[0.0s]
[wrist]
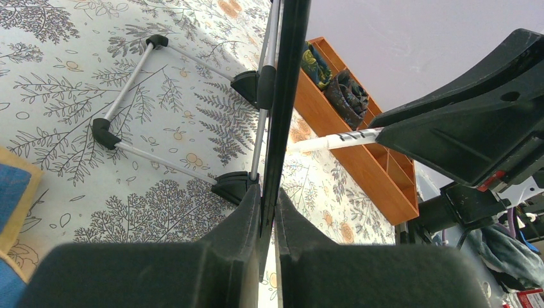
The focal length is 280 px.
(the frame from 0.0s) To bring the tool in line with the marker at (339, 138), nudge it right.
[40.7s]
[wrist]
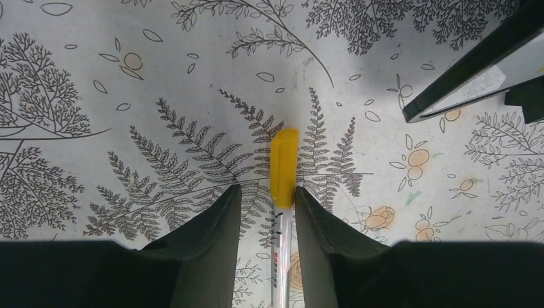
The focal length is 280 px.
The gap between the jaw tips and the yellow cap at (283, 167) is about 1.9 centimeters.
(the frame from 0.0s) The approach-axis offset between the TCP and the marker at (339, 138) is 5.6 centimeters.
